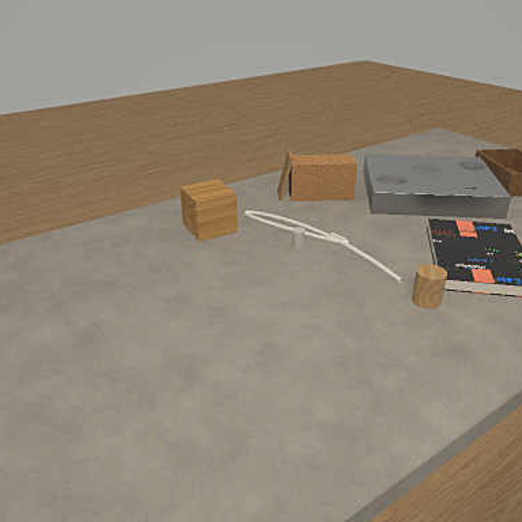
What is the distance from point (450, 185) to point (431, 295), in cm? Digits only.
30.5
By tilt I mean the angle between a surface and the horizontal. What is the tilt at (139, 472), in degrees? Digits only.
0
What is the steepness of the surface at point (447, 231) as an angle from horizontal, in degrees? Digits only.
0
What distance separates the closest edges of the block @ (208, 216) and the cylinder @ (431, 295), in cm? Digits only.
27.7
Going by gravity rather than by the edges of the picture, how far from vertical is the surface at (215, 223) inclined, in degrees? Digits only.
0
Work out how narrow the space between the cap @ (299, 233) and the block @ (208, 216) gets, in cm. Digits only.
8.9
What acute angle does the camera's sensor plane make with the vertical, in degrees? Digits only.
30
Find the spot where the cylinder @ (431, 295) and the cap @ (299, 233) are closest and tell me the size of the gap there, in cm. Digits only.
17.3
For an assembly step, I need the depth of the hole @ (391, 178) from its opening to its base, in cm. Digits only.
0.7
